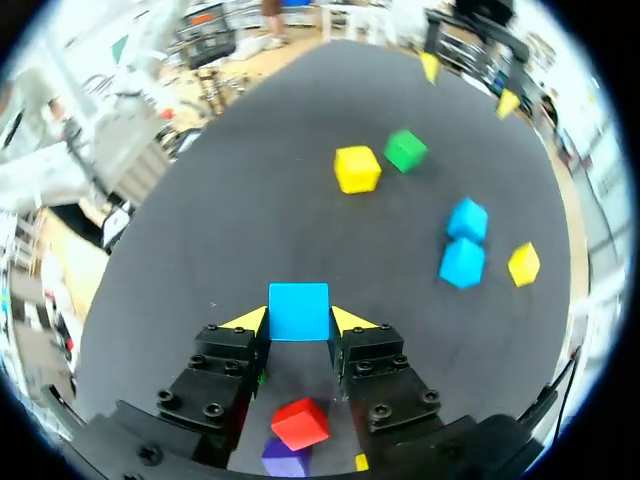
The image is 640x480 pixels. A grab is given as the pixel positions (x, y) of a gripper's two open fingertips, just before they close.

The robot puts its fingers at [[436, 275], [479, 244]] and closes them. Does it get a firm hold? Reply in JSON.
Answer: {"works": false, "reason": "blocked"}

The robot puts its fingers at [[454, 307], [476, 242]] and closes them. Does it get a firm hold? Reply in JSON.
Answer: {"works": false, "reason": "blocked"}

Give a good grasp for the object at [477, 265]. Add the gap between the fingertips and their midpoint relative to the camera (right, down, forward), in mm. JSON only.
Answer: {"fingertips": [[432, 234], [478, 295]], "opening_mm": 77, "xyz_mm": [137, 30, 154]}

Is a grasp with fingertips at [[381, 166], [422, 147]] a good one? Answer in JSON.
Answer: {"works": true}

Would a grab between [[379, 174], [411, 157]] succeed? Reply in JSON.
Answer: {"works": false, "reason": "finger_hits_object"}

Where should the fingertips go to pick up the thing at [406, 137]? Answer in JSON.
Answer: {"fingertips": [[376, 157], [429, 155]]}

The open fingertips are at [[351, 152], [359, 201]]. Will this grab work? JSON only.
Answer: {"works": true}

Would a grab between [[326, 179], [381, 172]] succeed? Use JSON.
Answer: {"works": true}

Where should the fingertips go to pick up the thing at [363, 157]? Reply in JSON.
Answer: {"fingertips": [[311, 173], [394, 175]]}

